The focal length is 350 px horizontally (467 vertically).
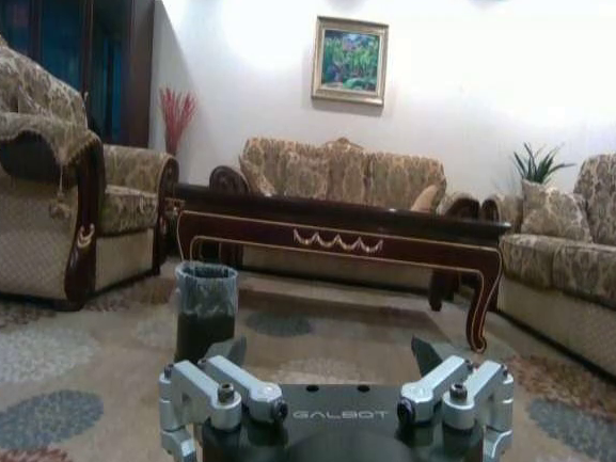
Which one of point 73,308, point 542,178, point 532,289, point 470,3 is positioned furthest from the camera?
point 470,3

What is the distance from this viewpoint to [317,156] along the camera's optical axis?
3.473 m

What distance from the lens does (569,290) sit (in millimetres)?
1717

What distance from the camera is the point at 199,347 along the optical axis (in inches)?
48.56

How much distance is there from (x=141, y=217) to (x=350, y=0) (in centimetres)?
279.6

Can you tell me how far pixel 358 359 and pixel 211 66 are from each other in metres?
3.159

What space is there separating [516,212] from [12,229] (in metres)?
2.963

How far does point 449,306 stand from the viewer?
8.371ft

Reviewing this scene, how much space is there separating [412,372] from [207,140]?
3076 millimetres

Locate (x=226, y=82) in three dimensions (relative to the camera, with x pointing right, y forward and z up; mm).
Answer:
(-885, 3786, 1216)

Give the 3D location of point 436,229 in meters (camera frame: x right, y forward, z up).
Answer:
(0.635, 1.703, 0.004)

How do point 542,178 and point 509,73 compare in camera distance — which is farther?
point 509,73

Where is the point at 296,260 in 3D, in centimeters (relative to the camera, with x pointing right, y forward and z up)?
(-9.5, 282.1, -18.2)

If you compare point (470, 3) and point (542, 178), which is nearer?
point (542, 178)

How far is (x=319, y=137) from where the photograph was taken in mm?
3759

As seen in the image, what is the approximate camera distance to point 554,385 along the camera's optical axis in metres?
1.419

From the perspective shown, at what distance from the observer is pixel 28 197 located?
5.291 ft

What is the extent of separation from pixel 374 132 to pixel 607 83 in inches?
89.82

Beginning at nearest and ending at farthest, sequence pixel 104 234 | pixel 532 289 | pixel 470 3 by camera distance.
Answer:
pixel 104 234
pixel 532 289
pixel 470 3

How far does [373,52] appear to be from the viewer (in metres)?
3.671

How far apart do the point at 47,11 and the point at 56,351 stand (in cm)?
339.9

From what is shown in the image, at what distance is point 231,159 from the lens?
3.791 m

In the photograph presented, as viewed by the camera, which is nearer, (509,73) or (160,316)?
(160,316)
